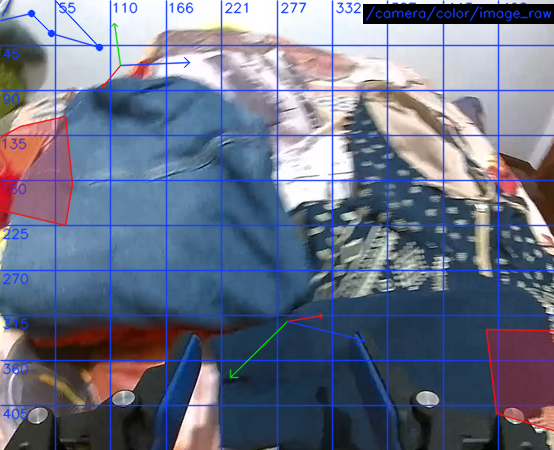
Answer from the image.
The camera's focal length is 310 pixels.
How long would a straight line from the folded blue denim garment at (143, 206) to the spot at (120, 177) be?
4.3 centimeters
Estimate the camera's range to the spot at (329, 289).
21.0 centimeters
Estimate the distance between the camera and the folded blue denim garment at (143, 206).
21.6 centimeters
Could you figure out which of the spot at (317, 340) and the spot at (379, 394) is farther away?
The spot at (317, 340)
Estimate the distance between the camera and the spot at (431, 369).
16.7 centimeters
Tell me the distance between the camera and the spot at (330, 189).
35.0 centimeters
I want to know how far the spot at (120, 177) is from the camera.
23.3 centimeters
